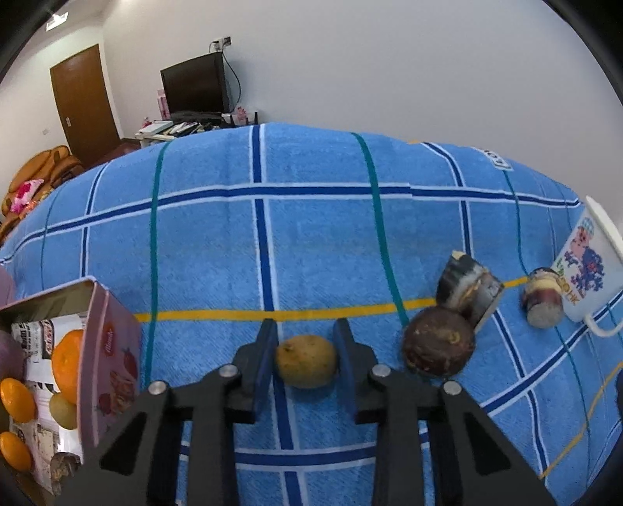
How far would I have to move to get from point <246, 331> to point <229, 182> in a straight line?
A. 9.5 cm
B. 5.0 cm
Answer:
A.
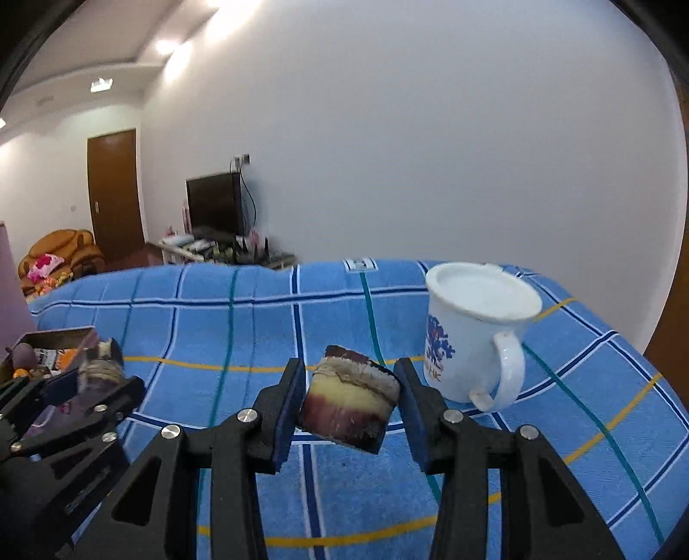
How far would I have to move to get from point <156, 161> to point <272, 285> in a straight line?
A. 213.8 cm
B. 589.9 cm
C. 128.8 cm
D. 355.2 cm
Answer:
D.
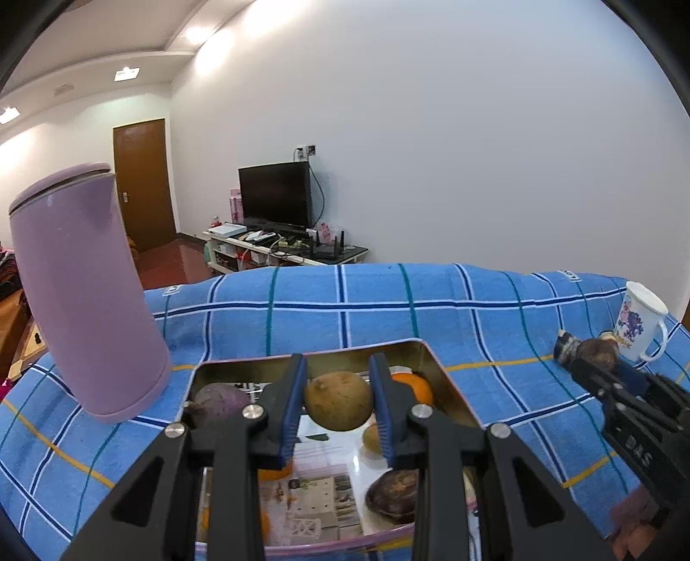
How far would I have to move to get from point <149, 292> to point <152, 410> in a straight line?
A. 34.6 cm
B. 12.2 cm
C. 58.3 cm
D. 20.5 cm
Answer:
D.
